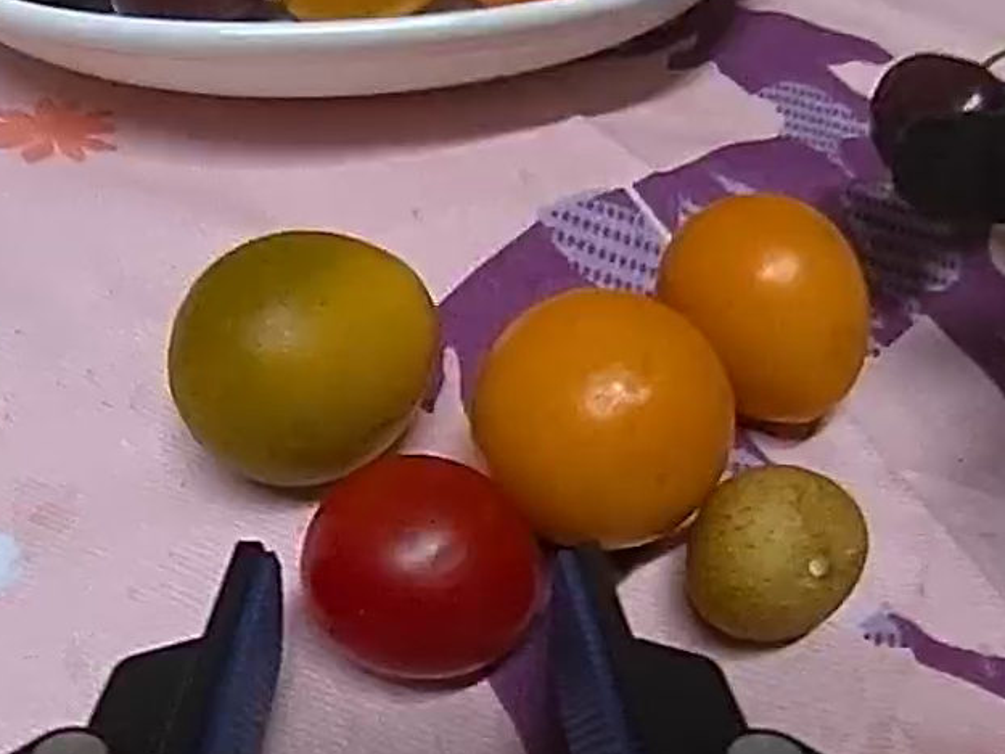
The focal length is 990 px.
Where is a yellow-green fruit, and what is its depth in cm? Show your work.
Location: (306, 335)
Opposite edges: (241, 471), (357, 240)
Apparent size = sqrt((357 - 241)**2 + (471 - 240)**2) = 258 px
Actual size ~ 3.8 cm
Depth = focal length * actual size / apparent size = 990 * 3.8 / 258 = 14.6 cm
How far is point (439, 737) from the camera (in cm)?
12.7
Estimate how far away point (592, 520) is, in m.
0.130
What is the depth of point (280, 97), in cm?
21.6
